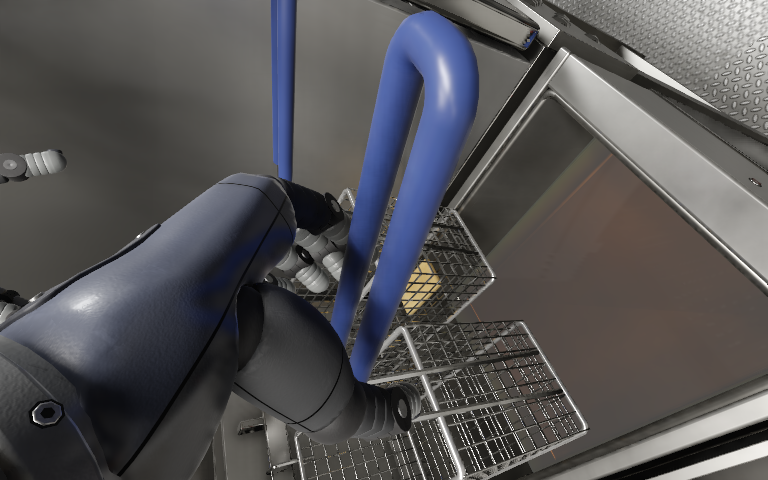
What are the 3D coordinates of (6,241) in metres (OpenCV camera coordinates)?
(-0.467, 0.002, 0.473)

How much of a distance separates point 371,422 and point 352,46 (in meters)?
0.414

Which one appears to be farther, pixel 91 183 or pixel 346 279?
pixel 91 183

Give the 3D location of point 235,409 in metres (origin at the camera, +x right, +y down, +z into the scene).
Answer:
(-0.230, 0.262, 0.591)

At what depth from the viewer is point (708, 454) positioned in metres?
0.395

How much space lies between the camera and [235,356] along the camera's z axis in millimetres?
85

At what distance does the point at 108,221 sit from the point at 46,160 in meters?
0.262

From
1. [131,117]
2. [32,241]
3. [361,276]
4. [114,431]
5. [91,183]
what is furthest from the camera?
[32,241]

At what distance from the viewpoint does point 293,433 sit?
0.602 metres

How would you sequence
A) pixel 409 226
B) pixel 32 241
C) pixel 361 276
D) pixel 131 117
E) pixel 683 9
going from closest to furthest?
pixel 409 226, pixel 361 276, pixel 131 117, pixel 32 241, pixel 683 9

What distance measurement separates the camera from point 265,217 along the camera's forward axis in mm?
117

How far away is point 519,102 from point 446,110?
1.851ft

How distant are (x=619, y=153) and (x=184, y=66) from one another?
0.486 meters

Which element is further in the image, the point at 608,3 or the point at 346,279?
the point at 608,3

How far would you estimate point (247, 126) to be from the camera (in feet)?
1.519

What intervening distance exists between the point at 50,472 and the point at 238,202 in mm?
75

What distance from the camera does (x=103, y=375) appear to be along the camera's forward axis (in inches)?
2.46

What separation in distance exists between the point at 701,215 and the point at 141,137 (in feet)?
1.936

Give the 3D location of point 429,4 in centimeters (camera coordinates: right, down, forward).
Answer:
(5.1, -26.4, 42.8)

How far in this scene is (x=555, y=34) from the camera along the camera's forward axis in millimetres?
506

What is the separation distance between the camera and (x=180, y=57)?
1.255ft

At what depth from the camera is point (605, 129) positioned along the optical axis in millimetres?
450

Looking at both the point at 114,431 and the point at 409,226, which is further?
the point at 409,226
